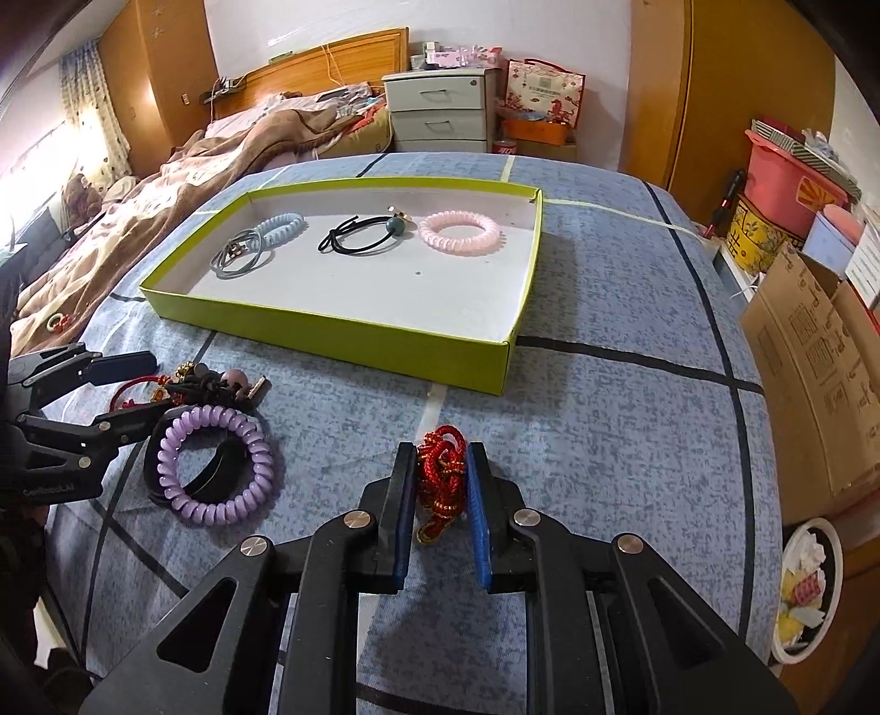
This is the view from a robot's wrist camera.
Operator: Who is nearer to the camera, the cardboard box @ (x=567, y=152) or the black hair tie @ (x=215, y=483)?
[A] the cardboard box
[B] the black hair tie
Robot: [B]
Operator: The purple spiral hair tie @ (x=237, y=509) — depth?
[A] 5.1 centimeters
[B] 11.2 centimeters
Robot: [B]
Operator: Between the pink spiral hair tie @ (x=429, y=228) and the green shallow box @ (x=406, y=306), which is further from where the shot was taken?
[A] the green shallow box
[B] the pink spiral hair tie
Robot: [B]
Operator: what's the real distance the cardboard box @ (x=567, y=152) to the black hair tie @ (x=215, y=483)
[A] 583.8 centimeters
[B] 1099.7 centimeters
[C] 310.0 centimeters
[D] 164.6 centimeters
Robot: [D]
